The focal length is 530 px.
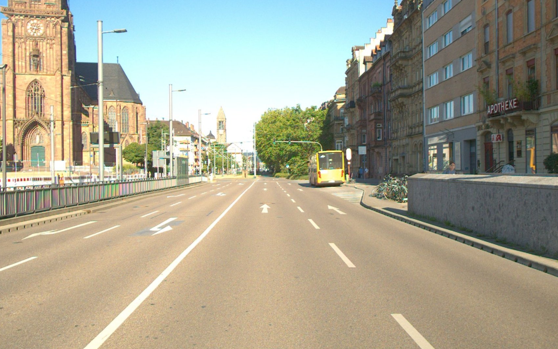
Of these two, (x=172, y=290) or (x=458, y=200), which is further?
(x=458, y=200)

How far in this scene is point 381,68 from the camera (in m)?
70.6

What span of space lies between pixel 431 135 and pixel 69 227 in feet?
135

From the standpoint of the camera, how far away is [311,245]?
11446mm

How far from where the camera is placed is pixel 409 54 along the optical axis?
5833 cm

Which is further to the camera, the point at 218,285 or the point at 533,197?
the point at 533,197

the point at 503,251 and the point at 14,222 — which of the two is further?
the point at 14,222

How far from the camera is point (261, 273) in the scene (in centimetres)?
815

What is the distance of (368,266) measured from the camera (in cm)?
895

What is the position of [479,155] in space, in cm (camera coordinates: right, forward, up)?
(1504, 3952, 133)

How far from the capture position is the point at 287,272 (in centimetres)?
828

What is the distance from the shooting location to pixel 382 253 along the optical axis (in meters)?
10.3

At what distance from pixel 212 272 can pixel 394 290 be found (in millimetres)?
2790

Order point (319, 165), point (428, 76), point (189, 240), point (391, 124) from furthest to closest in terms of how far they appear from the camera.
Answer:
1. point (391, 124)
2. point (428, 76)
3. point (319, 165)
4. point (189, 240)

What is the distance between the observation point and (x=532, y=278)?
26.2 feet

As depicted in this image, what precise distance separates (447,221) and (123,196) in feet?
69.1

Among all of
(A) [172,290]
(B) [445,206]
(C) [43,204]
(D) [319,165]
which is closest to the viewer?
(A) [172,290]

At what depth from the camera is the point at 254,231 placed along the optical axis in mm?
14085

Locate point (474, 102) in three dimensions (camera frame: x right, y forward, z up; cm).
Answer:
(1516, 4064, 532)

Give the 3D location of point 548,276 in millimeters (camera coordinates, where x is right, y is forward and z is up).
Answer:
(4128, 8061, -1487)

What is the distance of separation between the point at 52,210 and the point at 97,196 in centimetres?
554

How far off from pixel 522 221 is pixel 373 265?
144 inches

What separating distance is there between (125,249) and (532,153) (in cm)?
2878
